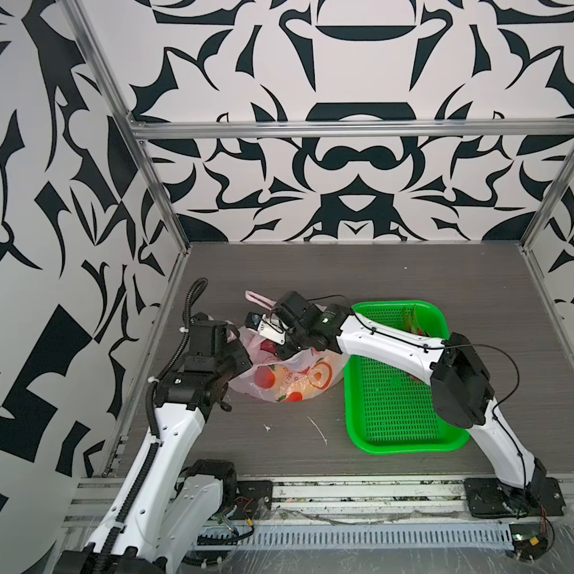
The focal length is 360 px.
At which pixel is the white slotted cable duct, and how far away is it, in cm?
(258, 535), 71.7 cm
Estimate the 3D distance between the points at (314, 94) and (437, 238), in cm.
64.8
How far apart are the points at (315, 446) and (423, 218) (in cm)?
78.0
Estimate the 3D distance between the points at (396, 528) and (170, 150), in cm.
109.0
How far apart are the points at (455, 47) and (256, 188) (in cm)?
65.2
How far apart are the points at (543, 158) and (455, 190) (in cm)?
25.3
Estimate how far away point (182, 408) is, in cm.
51.7
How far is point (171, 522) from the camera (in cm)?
52.3
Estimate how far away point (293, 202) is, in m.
1.16
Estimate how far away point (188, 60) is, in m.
0.84
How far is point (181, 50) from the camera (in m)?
0.83
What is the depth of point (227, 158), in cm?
104.1
